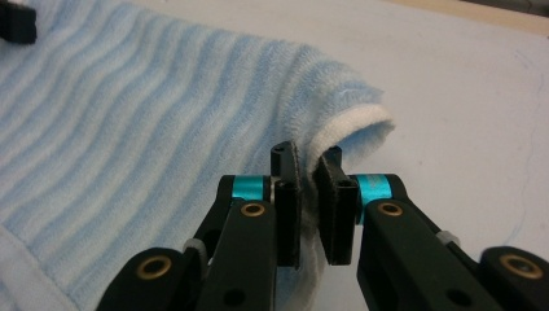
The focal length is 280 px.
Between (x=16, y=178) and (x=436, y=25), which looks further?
(x=436, y=25)

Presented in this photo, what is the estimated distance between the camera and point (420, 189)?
5.58 inches

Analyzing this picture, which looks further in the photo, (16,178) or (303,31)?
(303,31)

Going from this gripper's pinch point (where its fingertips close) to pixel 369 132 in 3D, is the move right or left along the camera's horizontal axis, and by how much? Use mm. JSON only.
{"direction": "right", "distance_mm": 35}

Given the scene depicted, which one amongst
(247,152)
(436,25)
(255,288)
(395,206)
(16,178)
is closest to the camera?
(255,288)

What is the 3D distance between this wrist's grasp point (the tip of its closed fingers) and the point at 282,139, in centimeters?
1.4

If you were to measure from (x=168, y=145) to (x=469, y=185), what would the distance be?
15.5cm

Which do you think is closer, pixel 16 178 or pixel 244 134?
pixel 244 134

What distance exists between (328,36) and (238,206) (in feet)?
0.641

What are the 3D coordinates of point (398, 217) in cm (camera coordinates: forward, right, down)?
(6.6, 2.9, 1.5)

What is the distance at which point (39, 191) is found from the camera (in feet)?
0.497

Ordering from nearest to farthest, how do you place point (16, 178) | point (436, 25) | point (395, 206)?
point (395, 206), point (16, 178), point (436, 25)

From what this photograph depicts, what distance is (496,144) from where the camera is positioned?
0.155m

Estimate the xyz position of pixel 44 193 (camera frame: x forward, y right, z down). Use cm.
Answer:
(14.8, -12.2, 2.1)

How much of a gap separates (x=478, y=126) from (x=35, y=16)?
0.299 metres

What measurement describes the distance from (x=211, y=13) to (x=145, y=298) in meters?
0.262

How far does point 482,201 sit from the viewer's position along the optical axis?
13.6 cm

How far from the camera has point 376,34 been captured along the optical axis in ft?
0.731

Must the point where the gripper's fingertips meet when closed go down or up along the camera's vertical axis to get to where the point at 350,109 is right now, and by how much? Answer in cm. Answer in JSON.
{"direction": "up", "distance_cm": 2.3}

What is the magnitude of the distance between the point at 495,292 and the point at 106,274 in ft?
0.460

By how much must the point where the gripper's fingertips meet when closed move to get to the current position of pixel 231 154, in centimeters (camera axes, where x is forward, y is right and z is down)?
(1.9, -2.9, -0.7)

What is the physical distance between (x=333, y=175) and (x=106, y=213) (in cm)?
10.6

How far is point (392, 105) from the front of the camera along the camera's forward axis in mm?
176

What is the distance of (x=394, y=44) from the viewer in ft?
0.699

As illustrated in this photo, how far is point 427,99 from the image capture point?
17.8 centimetres

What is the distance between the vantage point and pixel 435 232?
0.066 m

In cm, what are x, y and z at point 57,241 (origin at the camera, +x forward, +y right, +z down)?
(13.6, -10.5, 4.2)
